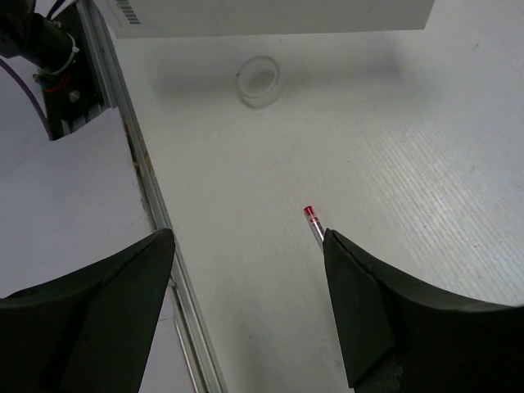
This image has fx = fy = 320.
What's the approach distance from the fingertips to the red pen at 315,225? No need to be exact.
~9 cm.
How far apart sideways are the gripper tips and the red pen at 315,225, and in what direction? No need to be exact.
Right 5 cm.
